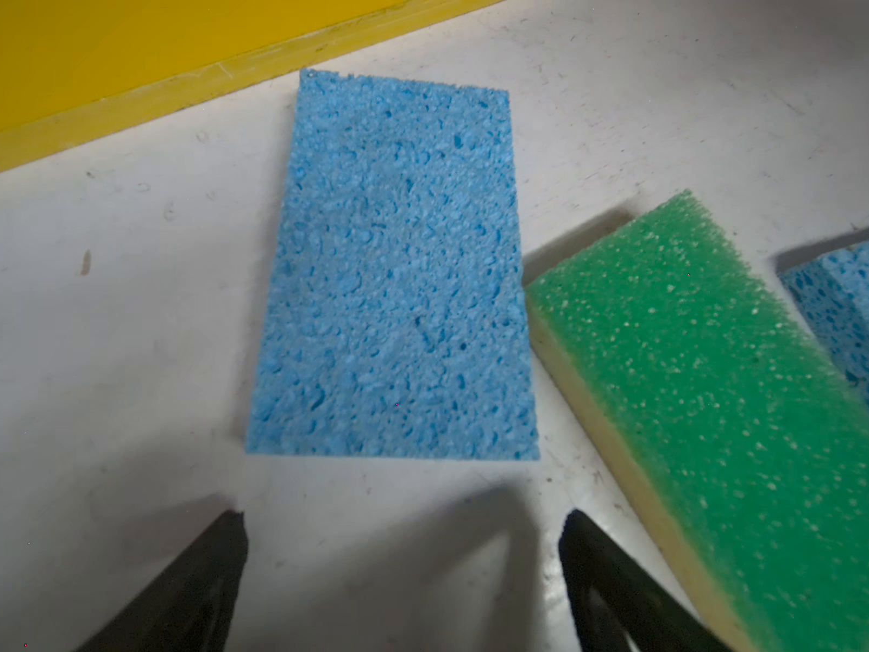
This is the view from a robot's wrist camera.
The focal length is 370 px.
Query: Horizontally in the camera view, the space between the blue sponge seen at (394, 358) and the bright green sponge seen at (767, 481) lies on which side of the bright green sponge seen at (767, 481), right or left?
Result: left
Query: Someone facing the camera is told to glance toward the bright green sponge seen at (767, 481). With 12 o'clock straight ahead, should they glance nearer 3 o'clock or 9 o'clock?
Result: 9 o'clock
Query: Turn the image upside down: which of the bright green sponge seen at (767, 481) or the blue sponge seen at (394, 358) would now appear higher?
Result: the bright green sponge
